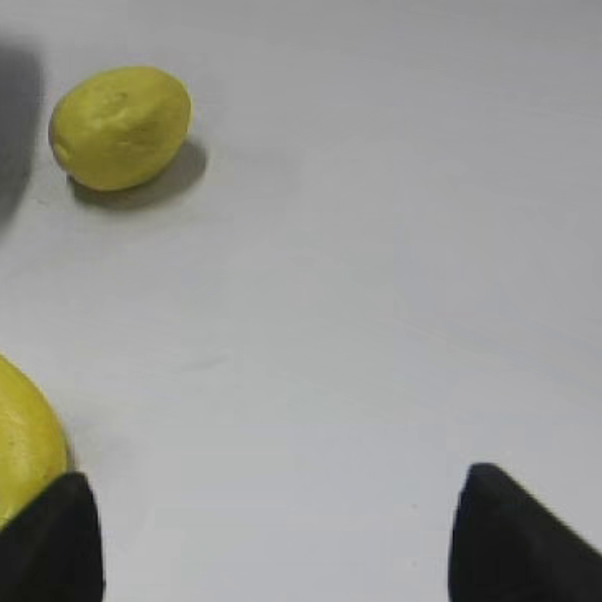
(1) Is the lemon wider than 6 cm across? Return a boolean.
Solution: True
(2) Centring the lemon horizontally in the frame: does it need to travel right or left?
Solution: right
